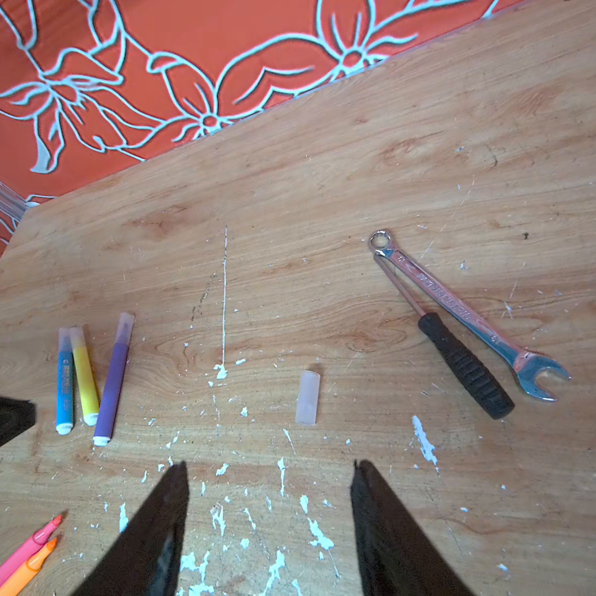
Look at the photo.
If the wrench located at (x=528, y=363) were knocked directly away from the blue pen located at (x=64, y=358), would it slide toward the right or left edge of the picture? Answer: Right.
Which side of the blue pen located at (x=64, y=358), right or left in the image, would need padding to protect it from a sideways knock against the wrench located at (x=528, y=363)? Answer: Right.
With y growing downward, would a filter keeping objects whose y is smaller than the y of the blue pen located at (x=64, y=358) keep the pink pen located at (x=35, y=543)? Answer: No.
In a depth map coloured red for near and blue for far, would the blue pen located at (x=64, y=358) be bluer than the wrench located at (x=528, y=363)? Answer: Yes.
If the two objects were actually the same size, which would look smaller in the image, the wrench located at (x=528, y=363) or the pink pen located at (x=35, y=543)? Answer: The pink pen.
